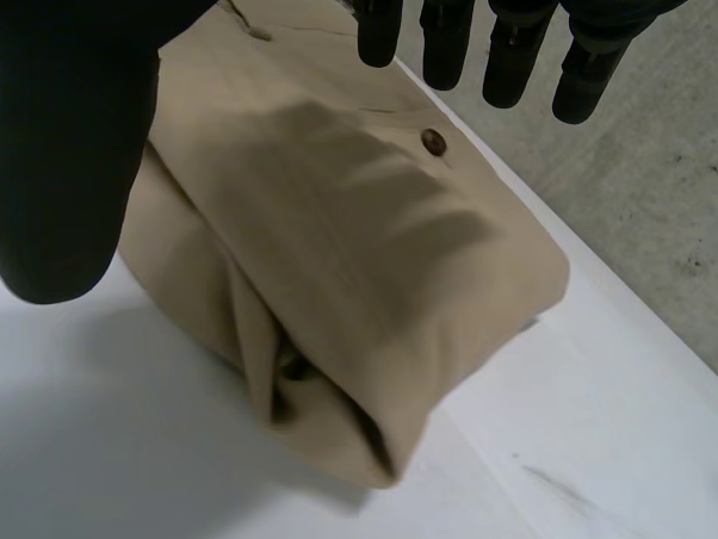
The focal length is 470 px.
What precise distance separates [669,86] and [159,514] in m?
0.71

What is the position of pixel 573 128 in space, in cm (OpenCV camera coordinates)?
(30.3, -20.0, 66.2)

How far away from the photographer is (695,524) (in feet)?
0.86

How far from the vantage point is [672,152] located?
595 mm

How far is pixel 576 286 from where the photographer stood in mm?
460

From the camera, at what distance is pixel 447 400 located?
0.21 meters

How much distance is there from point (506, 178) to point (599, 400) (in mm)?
405

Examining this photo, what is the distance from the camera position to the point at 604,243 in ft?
2.14

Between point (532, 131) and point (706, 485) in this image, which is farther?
point (532, 131)

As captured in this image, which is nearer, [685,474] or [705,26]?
[685,474]

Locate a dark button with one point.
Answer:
[431, 141]

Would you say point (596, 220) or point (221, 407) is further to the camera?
point (596, 220)

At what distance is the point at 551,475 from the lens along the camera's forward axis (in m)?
0.21

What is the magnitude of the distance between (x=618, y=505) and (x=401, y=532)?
0.468ft

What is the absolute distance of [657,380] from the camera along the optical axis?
405 millimetres

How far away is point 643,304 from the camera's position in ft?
2.01

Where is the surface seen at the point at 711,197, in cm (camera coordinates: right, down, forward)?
(43.3, -8.9, 57.4)

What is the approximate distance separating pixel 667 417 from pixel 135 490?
37.7 centimetres
